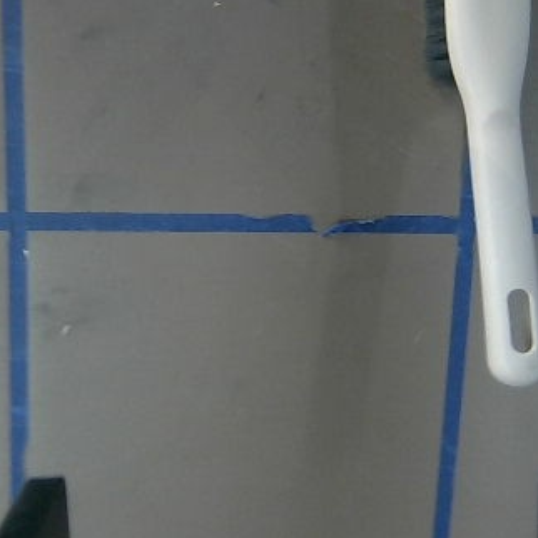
Q1. distance from camera to the brush handle at (512, 301)?
A1. 36.0 centimeters

Q2. Before I go further, how long is the brush handle at (512, 301)?
A2. 12.8 centimeters

Q3. To pick up the brush handle at (512, 301), how wide is it across?
A3. 2.5 centimeters

